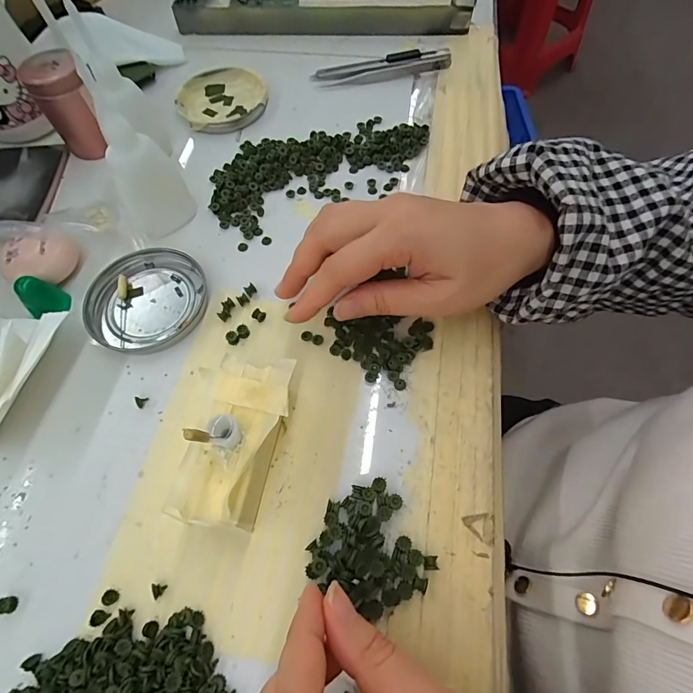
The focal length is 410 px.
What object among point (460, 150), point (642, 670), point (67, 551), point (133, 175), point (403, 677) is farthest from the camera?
point (460, 150)

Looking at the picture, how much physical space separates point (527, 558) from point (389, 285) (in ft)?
0.624

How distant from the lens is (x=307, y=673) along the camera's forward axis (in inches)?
5.31

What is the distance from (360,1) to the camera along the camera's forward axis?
39.8 cm

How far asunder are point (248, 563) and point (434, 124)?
0.352 metres

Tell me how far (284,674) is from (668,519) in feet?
0.565

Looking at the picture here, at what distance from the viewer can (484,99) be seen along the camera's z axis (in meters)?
0.360

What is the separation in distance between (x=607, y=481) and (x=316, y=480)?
0.584ft

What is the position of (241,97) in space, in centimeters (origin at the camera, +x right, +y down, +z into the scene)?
(-9.7, -23.0, 37.8)

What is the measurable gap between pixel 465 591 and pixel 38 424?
0.256 metres

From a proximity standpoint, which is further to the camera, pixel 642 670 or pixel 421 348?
pixel 421 348

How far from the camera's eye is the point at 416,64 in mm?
377

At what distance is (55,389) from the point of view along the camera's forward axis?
25.5 centimetres

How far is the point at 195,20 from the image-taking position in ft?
1.370

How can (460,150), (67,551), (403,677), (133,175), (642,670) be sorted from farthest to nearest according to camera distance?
1. (460,150)
2. (133,175)
3. (67,551)
4. (642,670)
5. (403,677)

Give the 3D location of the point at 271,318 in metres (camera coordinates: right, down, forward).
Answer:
(-0.049, -0.019, 0.272)

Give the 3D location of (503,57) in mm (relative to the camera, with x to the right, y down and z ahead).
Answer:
(610, -1121, 1590)

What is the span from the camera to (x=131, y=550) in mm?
213

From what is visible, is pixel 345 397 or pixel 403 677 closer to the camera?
pixel 403 677

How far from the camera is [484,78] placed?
14.76 inches

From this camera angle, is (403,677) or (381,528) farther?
(381,528)

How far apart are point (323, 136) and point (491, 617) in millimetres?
353

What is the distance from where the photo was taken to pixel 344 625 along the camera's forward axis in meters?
0.153
